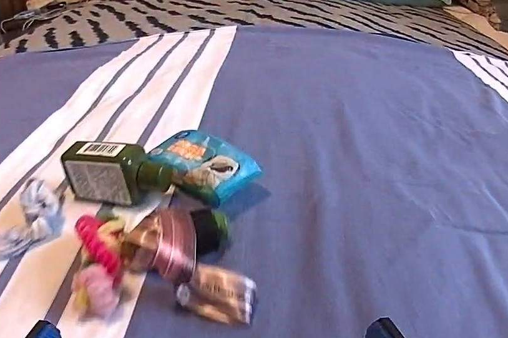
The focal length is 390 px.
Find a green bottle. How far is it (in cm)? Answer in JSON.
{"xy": [118, 174], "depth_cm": 25.4}
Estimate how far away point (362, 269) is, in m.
0.208
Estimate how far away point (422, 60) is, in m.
0.552
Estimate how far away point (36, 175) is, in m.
0.327
